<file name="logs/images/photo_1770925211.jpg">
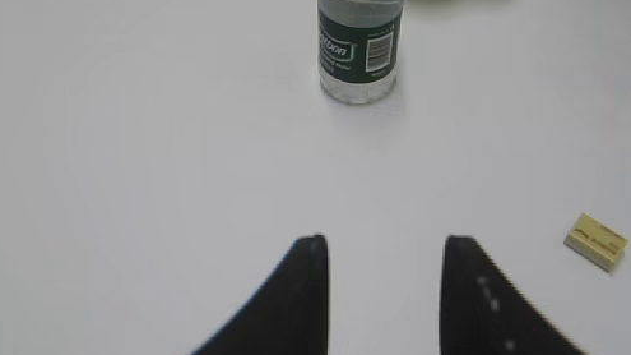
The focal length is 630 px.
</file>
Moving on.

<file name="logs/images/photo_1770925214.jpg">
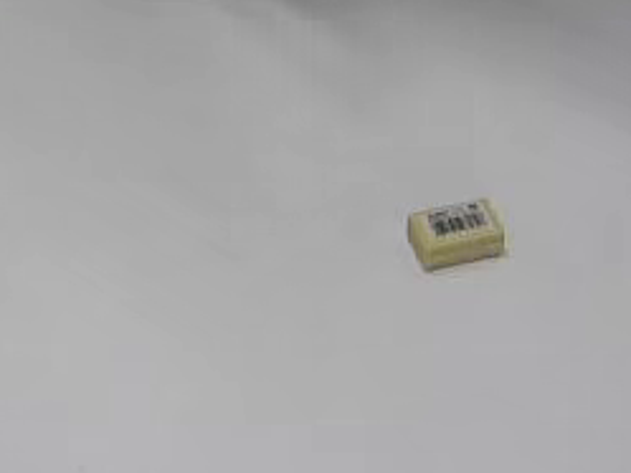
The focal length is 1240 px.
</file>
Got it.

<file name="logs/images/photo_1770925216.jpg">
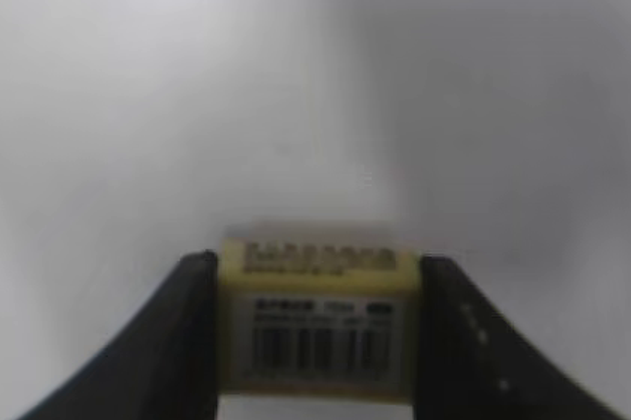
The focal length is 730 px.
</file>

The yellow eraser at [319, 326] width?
2.9cm
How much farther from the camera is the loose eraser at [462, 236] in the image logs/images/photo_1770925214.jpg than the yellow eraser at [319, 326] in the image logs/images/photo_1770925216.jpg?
35.8cm
